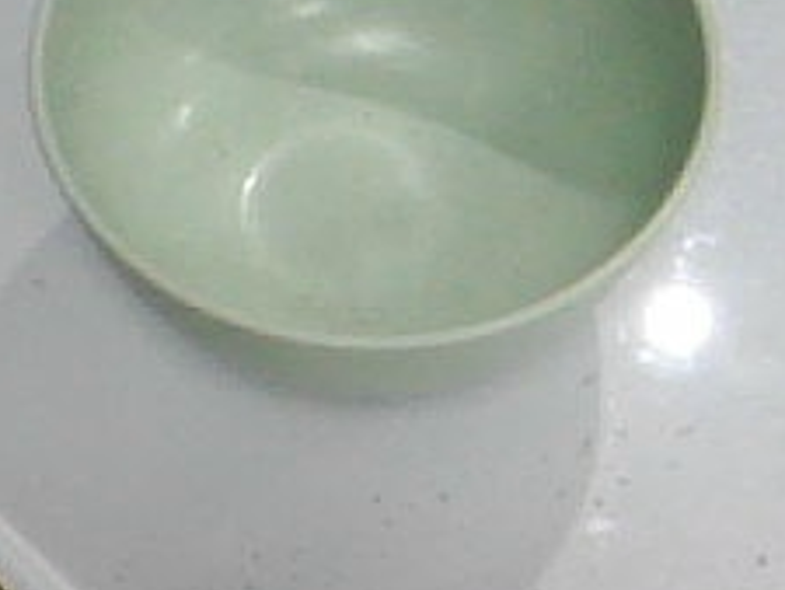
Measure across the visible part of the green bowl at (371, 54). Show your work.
Real span ≈ 12.7 cm
Edge pixels: (36, 75), (706, 75)
Span in the image = 706 − 36 = 670 px
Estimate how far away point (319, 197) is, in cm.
37.8
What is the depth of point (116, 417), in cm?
36.5
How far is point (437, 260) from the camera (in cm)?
37.3
